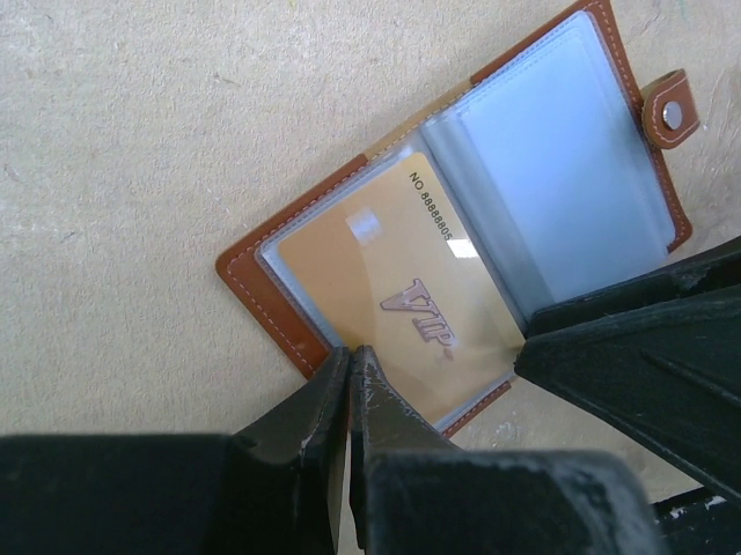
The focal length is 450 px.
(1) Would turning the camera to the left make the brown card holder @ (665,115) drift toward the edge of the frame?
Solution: Yes
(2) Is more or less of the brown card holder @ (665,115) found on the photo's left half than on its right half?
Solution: Less
